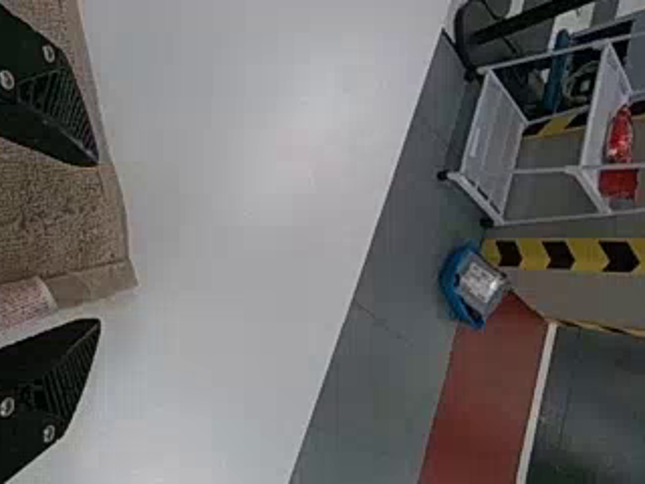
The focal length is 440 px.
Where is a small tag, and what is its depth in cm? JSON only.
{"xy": [11, 305], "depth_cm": 18.0}
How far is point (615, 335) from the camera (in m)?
2.991
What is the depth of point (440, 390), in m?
1.780
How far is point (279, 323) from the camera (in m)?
0.271
